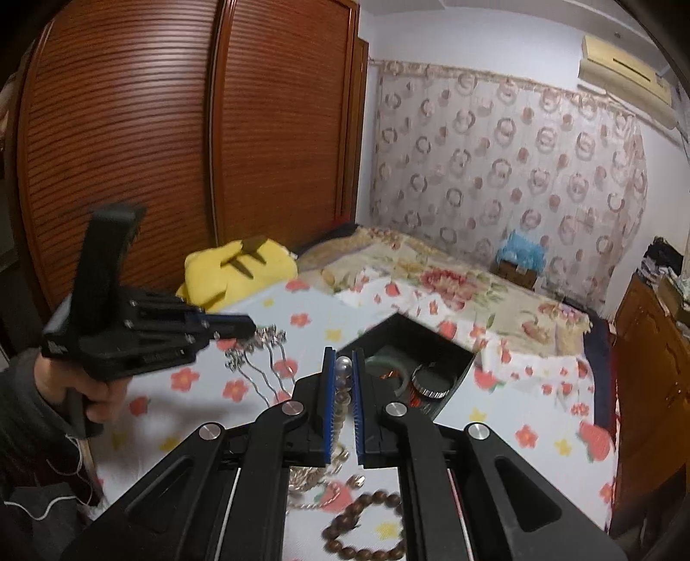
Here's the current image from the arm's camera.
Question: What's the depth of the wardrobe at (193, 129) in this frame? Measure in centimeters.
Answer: 66.3 centimeters

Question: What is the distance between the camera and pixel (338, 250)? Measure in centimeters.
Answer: 121.4 centimeters

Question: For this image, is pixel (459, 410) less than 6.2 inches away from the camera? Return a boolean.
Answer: false

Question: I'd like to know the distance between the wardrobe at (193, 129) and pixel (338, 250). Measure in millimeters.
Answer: 811 millimeters

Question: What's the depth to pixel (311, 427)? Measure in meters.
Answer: 0.075 meters

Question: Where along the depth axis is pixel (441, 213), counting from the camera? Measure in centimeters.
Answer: 198.0 centimeters

